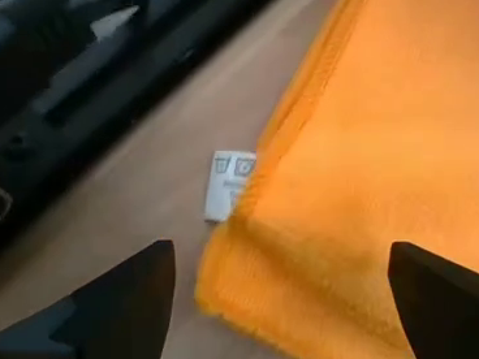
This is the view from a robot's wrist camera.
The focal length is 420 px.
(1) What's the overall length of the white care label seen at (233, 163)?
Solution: About 22 mm.
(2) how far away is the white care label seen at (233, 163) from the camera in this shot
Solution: The depth is 127 mm.
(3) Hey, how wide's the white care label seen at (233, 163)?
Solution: Just about 11 mm.
